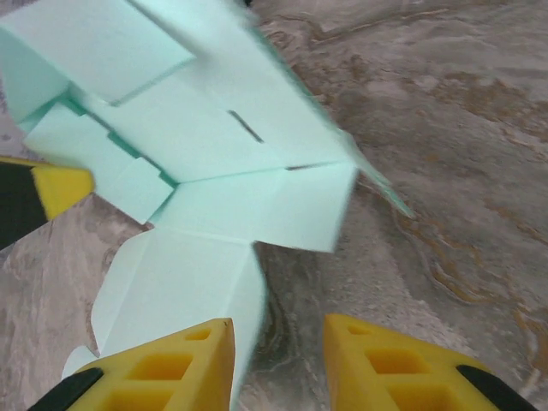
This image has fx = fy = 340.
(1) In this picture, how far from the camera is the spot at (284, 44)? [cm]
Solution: About 36.8 centimeters.
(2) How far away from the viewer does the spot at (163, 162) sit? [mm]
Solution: About 243 millimeters.
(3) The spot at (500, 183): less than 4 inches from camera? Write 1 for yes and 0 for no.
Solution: 0
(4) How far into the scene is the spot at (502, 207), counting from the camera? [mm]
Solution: About 193 millimeters.
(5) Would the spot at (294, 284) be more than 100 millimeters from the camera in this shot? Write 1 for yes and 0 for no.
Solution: 1
